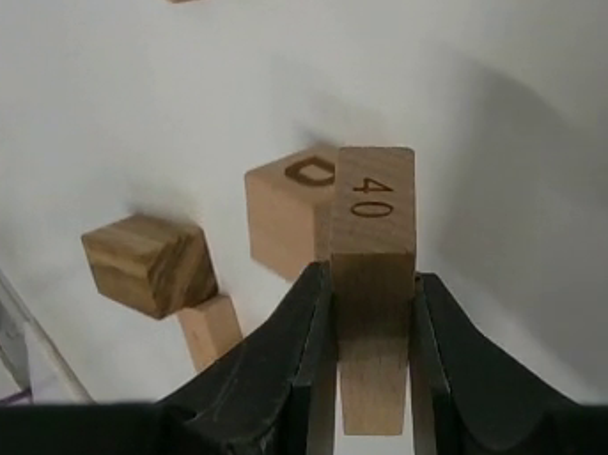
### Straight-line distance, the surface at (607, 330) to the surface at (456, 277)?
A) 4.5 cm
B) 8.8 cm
A

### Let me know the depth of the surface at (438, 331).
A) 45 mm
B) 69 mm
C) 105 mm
C

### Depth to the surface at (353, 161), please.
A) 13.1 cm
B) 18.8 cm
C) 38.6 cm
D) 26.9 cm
A

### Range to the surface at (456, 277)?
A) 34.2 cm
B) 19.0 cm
B

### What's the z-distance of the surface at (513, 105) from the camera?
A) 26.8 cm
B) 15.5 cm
B

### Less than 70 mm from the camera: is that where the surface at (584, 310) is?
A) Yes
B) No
B

